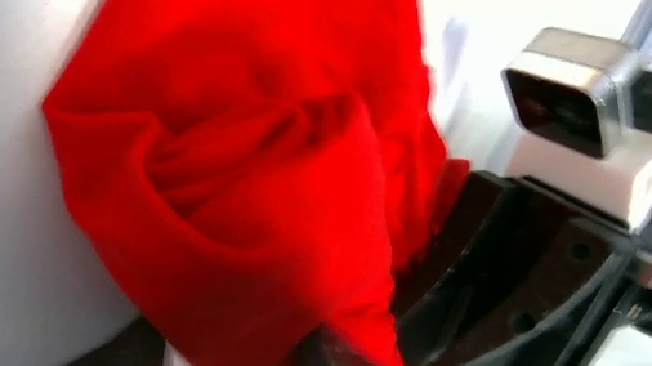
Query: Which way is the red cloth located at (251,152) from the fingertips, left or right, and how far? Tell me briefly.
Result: 0.5 centimetres right to line up with the red cloth.
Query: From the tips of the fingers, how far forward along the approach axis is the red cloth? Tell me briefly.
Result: About 1.3 centimetres.
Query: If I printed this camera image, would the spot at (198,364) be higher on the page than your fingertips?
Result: No.
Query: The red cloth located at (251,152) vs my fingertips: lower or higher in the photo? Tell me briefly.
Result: The red cloth located at (251,152) is higher in the photo.
